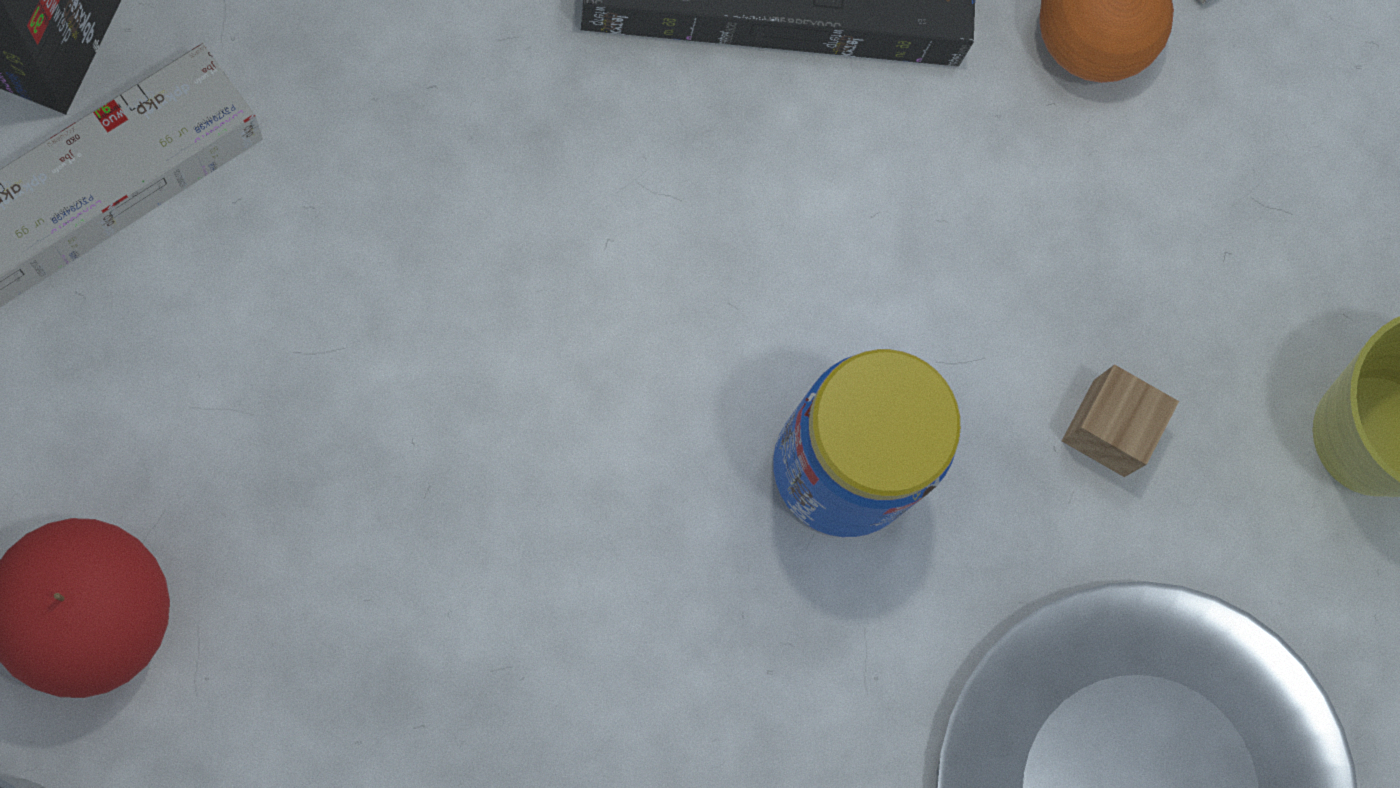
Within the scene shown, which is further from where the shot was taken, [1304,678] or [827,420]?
[1304,678]

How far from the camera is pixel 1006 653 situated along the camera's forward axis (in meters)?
1.00

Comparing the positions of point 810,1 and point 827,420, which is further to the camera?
point 810,1

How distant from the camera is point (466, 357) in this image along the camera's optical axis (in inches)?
39.97

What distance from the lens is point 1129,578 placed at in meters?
1.03

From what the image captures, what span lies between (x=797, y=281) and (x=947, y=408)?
15.1cm

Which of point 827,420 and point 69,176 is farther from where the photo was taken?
point 69,176

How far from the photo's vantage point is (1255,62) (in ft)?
3.57

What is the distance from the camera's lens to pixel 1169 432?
3.423 feet

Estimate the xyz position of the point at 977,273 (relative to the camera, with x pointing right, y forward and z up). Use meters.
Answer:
(0.138, 1.050, 0.060)

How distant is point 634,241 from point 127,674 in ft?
1.03

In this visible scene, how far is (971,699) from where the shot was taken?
38.95 inches

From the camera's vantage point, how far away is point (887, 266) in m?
1.05

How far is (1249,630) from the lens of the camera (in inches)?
39.76

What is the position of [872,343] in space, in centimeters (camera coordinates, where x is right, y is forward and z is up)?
(8.5, 103.7, 2.5)

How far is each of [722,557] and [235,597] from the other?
229mm

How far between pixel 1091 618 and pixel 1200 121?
0.27 metres

